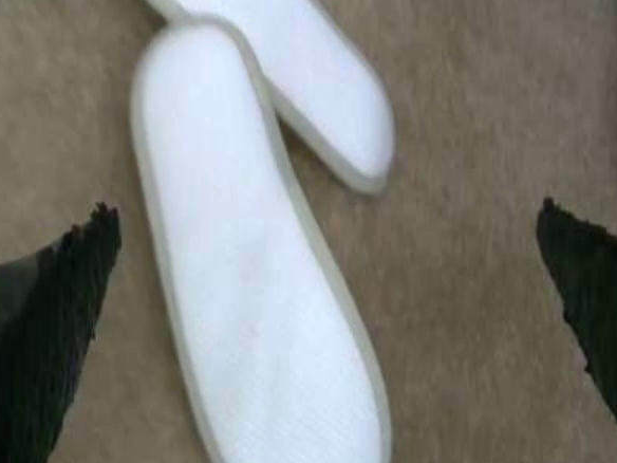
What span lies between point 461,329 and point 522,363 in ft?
0.213

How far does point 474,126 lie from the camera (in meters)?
0.478

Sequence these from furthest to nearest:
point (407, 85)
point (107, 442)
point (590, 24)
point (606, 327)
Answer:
point (590, 24) > point (407, 85) > point (107, 442) > point (606, 327)

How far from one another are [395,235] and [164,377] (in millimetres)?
199

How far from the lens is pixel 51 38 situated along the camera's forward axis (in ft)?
1.068

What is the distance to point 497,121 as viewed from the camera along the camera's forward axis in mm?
492

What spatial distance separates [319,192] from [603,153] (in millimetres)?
342

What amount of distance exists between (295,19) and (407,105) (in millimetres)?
124

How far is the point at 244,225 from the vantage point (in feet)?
0.980

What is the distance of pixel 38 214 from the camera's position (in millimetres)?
300

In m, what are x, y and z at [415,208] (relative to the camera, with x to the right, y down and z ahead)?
(0.089, -0.014, 0.429)

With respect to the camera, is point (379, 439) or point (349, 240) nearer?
point (379, 439)

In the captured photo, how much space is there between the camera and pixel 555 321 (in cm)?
46.6

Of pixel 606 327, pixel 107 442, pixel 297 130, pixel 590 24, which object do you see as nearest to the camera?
pixel 606 327

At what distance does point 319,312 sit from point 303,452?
0.061 meters

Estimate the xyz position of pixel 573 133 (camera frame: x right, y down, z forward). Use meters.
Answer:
(0.271, -0.075, 0.534)

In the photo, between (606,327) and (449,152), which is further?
(449,152)

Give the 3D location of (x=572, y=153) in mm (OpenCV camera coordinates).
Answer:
(267, -59, 527)

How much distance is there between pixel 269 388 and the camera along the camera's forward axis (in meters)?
0.294

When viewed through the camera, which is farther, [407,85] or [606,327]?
[407,85]

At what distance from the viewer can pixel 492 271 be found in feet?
1.473

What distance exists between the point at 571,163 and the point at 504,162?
89mm

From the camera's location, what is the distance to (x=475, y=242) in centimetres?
44.8
